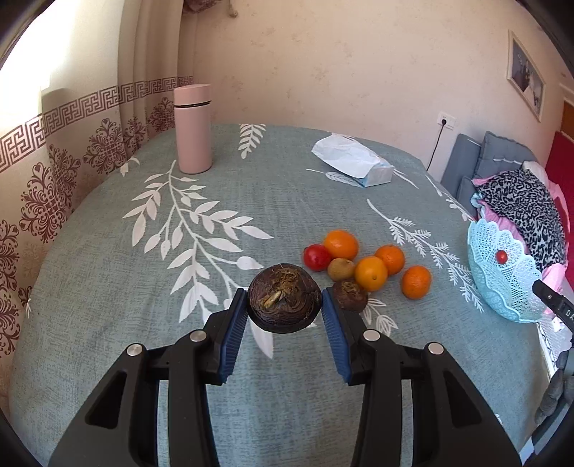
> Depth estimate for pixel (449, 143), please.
Maybe 115.2 cm.
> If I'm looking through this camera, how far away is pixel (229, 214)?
The depth is 29.3 cm.
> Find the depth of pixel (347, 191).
Its depth is about 37.0 cm.
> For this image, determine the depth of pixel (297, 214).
Close to 31.1 cm.
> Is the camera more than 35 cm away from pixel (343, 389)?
nope
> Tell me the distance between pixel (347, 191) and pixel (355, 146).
Roughly 9.8 cm.
